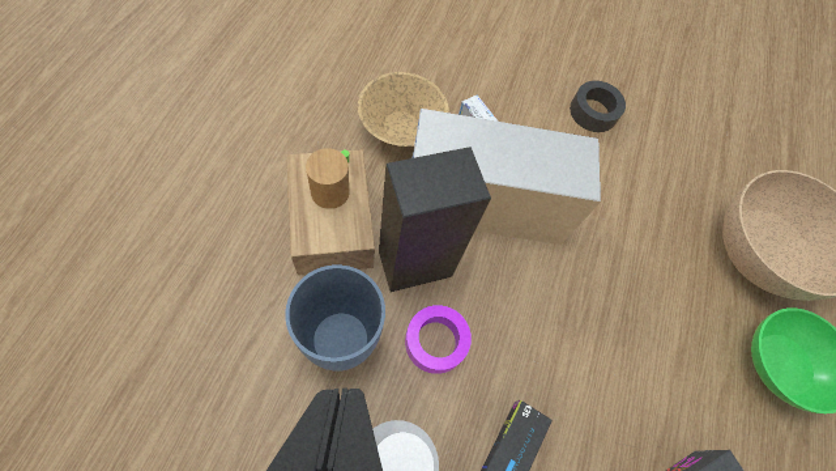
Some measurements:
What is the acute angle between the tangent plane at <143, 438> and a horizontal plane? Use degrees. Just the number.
0
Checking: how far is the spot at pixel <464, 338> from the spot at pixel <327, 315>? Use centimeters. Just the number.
11
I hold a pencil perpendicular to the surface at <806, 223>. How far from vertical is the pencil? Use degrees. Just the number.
56
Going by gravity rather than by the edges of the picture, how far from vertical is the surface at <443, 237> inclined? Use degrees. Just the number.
0
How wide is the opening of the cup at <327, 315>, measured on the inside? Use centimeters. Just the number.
6
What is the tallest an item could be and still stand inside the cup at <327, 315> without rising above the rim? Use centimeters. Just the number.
8
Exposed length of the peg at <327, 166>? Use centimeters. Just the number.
4
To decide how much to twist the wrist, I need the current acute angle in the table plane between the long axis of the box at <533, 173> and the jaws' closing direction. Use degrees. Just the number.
9
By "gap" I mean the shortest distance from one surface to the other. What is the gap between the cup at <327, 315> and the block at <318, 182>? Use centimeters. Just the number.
3
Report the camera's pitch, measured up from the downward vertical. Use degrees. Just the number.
25
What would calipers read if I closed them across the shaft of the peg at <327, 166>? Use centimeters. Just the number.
3
